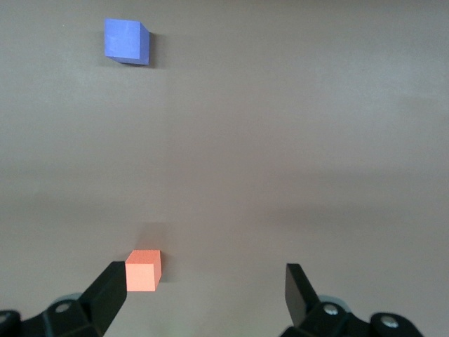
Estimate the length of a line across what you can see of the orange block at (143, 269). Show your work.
Actual span ≈ 8.3 cm
Edges: (143, 250), (143, 291)
Span in the image = 291 - 250 = 41 px
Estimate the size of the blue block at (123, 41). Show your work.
Actual span ≈ 8.0 cm
Edges: (104, 41), (149, 41)
Span in the image = 149 - 104 = 45 px
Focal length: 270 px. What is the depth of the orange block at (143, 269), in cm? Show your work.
Distance = focal length * actual span / span in the image = 270 * 8.3 / 41 = 54.7 cm
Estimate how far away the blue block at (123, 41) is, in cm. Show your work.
Distance = focal length * actual span / span in the image = 270 * 8.0 / 45 = 48.0 cm
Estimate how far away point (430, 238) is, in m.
0.610
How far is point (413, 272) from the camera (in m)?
0.626
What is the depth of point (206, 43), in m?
0.516
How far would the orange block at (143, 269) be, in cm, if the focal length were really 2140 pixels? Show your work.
Distance = focal length * actual span / span in the image = 2140 * 8.3 / 41 = 433.2 cm
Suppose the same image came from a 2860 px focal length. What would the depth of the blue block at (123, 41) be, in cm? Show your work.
Distance = focal length * actual span / span in the image = 2860 * 8.0 / 45 = 508.4 cm
